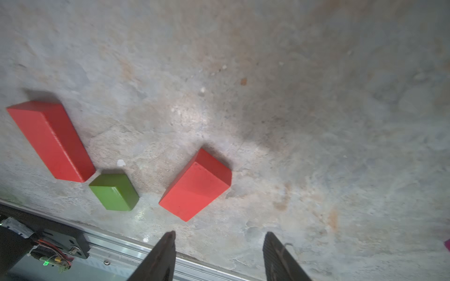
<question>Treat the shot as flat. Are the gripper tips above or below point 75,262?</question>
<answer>Above.</answer>
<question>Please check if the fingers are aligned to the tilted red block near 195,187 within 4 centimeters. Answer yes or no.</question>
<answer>Yes.</answer>
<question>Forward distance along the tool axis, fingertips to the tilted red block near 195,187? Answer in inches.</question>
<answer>Around 1.1 inches.</answer>
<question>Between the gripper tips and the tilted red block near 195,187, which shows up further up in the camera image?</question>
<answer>The tilted red block near 195,187.</answer>
